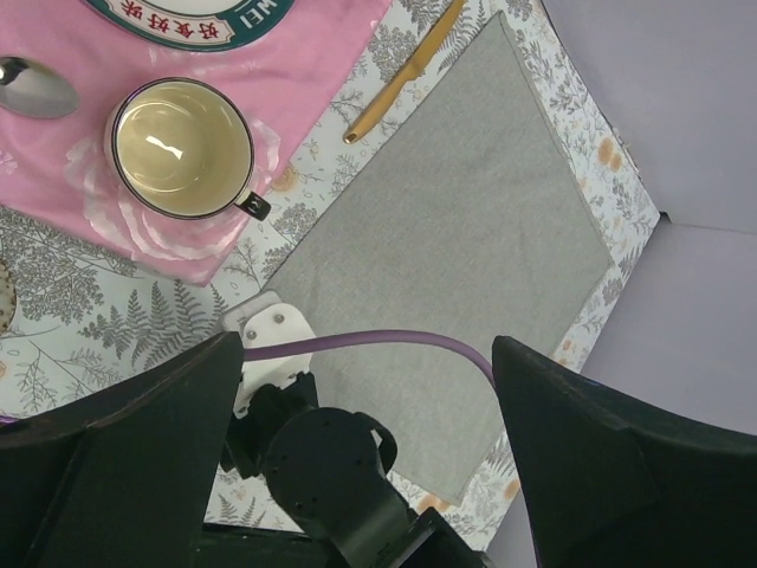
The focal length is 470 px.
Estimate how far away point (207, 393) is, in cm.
12.0
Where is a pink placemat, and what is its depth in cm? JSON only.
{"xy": [282, 79], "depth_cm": 39.0}
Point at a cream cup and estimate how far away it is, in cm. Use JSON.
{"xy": [180, 150], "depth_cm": 36.3}
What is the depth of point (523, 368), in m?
0.119
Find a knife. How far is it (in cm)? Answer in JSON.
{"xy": [414, 68], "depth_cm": 47.7}
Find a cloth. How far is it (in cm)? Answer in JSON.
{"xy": [464, 237], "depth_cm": 58.7}
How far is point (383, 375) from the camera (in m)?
0.574
